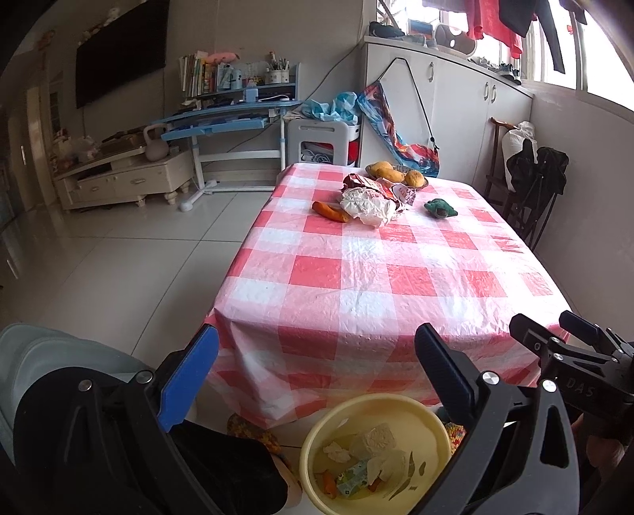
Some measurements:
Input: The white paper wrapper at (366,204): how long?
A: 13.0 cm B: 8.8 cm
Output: B
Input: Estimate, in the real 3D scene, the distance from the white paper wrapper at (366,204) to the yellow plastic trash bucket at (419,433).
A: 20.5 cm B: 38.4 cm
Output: B
